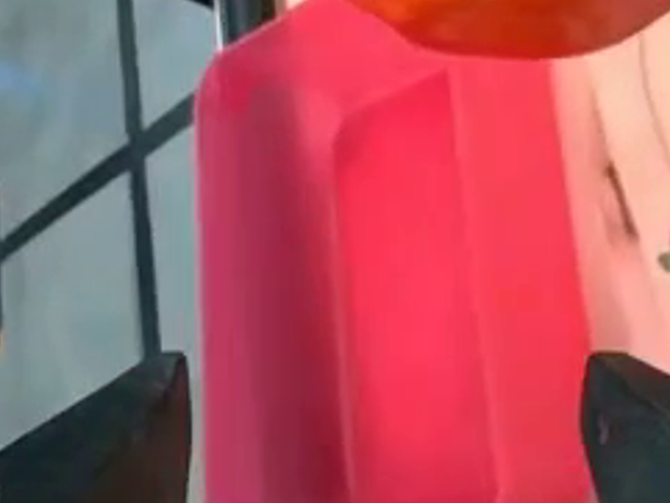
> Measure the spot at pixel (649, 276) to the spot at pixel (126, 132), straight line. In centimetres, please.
about 193.1 cm
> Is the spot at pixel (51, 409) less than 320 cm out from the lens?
yes
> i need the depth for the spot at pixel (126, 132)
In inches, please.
about 82.6 in
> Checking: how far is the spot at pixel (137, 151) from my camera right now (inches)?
about 80.9 in
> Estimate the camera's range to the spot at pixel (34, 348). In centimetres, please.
about 227.6 cm
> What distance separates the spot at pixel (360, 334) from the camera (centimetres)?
about 36.5 cm
